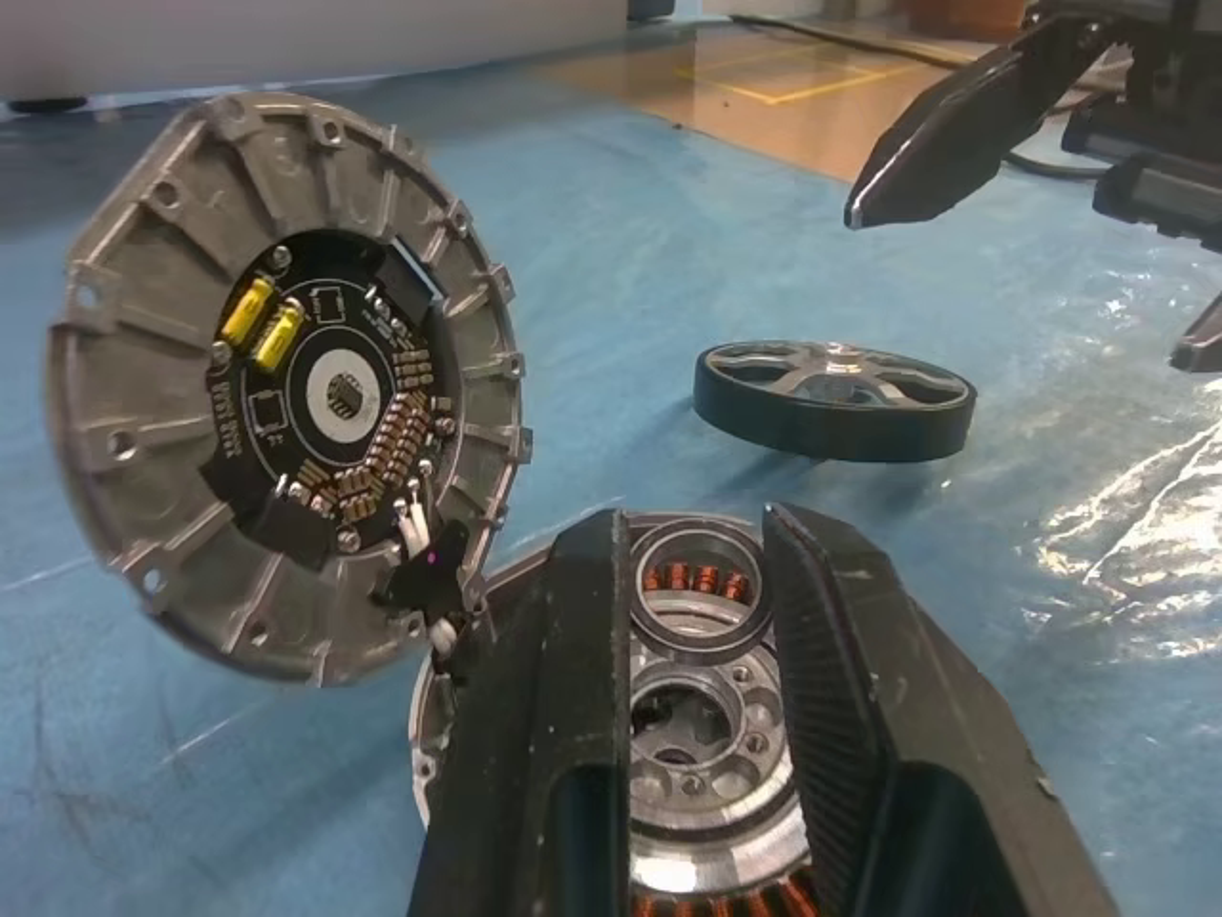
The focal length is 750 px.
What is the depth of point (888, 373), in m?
0.227
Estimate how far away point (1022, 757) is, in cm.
6.1
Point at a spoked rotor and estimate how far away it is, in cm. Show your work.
Location: (835, 398)
Edges: (694, 378), (971, 424)
Span in the image = sqrt((971 - 694)^2 + (424 - 378)^2) = 281 px
Physical span: about 7.9 cm
Depth = focal length * physical span / span in the image = 750 * 7.9 / 281 = 21.1 cm
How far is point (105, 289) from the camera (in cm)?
8.8
